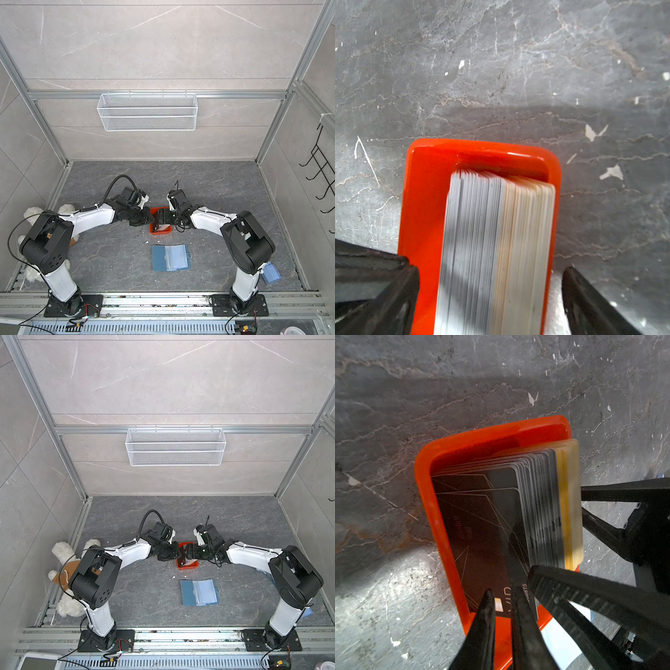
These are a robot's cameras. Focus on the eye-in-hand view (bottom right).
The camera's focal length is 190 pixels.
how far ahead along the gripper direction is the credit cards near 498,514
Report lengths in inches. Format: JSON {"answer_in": 0.9}
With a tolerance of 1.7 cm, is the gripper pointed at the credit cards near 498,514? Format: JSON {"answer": false}
